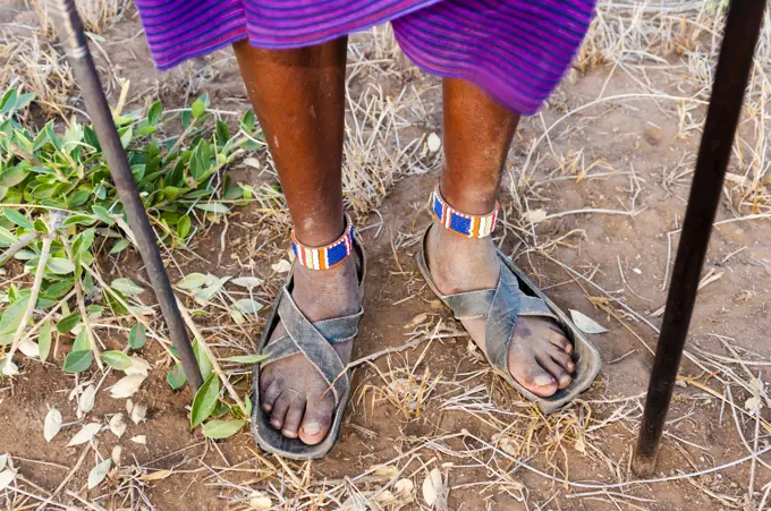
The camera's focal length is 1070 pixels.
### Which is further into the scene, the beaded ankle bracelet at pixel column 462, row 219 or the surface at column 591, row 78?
surface at column 591, row 78

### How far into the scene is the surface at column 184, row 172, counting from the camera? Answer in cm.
127.2

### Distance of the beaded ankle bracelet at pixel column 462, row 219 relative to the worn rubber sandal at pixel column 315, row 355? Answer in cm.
20.7

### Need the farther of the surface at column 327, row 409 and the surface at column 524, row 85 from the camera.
surface at column 327, row 409

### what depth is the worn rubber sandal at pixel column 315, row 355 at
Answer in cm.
111.3

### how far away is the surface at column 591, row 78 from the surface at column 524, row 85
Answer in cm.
61.0

